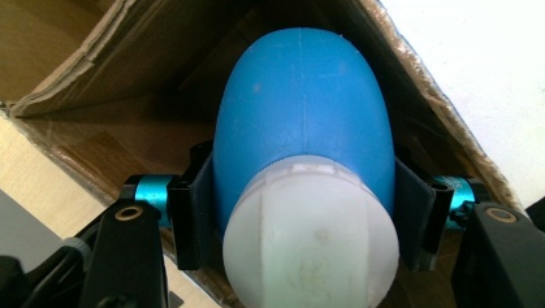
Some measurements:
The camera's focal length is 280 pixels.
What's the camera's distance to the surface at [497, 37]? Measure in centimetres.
It's about 23.1 cm away.
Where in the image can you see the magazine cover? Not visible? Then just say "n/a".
n/a
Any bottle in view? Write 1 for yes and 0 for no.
1
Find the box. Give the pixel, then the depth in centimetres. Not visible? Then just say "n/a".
[107, 82], 10.6 cm
